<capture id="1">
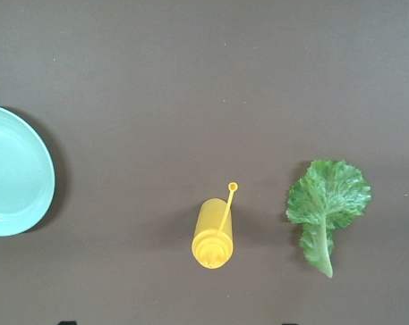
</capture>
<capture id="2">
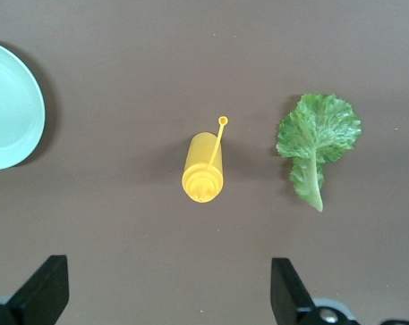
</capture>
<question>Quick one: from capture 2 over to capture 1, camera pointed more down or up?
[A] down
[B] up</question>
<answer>[B]</answer>
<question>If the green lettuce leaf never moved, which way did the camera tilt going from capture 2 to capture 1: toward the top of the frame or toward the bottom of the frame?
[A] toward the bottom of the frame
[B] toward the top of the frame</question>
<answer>[B]</answer>
